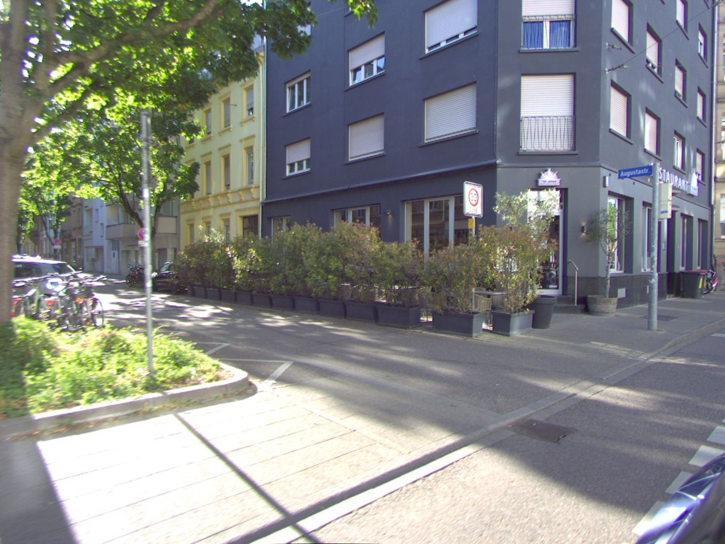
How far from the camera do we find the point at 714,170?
2364 centimetres

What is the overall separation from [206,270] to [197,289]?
2246 millimetres

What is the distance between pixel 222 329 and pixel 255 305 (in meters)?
4.84

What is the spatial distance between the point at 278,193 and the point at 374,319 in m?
11.5

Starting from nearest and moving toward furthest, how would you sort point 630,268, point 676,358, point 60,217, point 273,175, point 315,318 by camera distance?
point 676,358 < point 315,318 < point 630,268 < point 273,175 < point 60,217

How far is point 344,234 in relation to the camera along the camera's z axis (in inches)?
425

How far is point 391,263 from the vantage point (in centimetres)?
1066

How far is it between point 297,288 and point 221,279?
416 centimetres

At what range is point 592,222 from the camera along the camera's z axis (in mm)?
12892

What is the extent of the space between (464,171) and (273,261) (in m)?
6.34

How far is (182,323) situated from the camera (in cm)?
1057

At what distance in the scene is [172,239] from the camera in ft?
96.8

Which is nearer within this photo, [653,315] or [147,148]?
[147,148]

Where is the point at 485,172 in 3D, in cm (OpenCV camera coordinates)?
(348, -272, 1311)

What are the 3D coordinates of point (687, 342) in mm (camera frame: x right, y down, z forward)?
(6199, 1309, 9147)

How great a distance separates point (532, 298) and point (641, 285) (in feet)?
26.7

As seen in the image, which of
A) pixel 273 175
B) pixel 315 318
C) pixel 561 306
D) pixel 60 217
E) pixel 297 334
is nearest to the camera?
pixel 297 334

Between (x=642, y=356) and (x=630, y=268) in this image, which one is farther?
(x=630, y=268)

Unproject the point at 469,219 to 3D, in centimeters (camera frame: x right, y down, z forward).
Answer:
(416, -198, 1802)

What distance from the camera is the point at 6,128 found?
5.22m

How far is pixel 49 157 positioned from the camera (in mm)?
20384

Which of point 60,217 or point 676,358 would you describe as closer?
point 676,358

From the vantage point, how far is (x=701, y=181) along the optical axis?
21.0 metres
